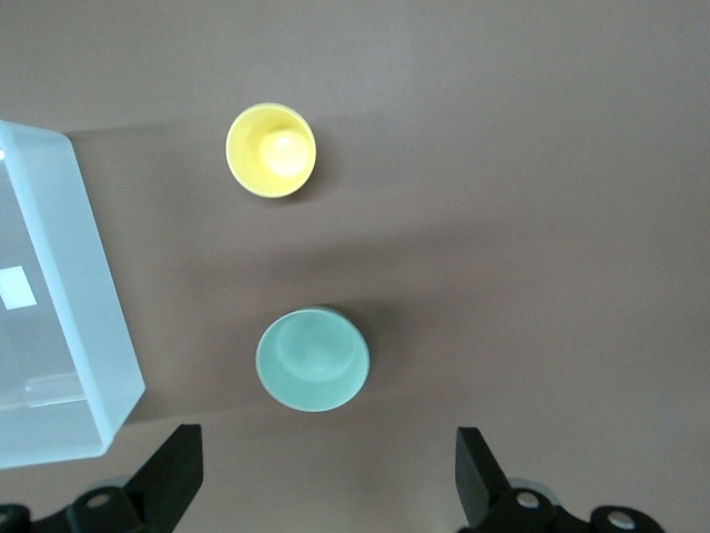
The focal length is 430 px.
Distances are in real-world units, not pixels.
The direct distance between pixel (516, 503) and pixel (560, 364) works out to 19 in.
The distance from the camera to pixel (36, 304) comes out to 19 in.
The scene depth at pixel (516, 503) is 4 in.
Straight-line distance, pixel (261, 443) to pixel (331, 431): 4 in.
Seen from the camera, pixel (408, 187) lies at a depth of 18 in.
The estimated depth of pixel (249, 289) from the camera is 19 in.
